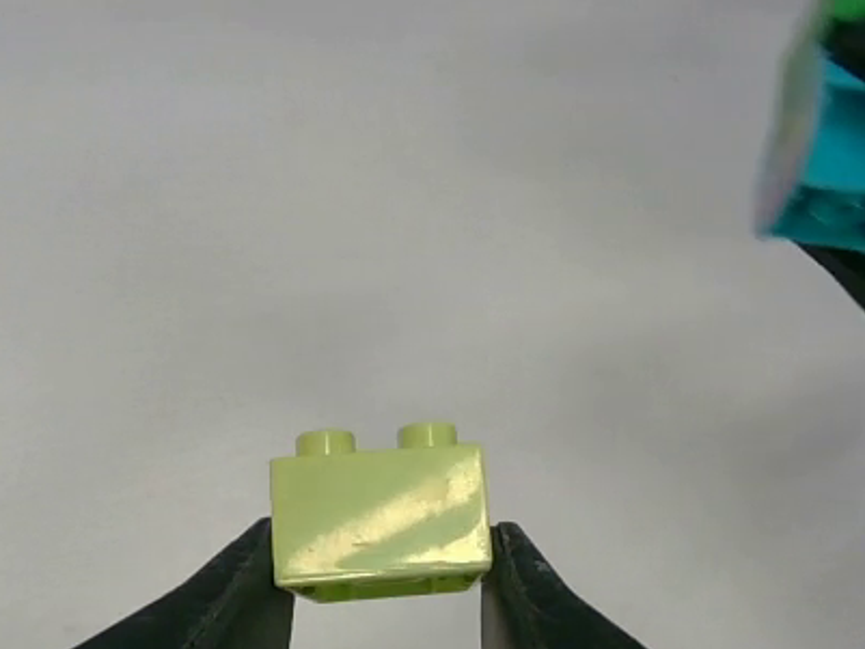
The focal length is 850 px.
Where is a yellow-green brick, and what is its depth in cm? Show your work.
Pixel: (369, 522)
Edge pixels: (272, 519), (485, 504)
Size in the image = sqrt((485 - 272)^2 + (519 - 504)^2) = 214 px
Real size: about 3.0 cm
Distance from the camera = focal length * real size / size in the image = 850 * 3.0 / 214 = 11.9 cm
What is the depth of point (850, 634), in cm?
49.6
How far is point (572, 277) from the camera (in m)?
0.45
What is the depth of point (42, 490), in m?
0.32
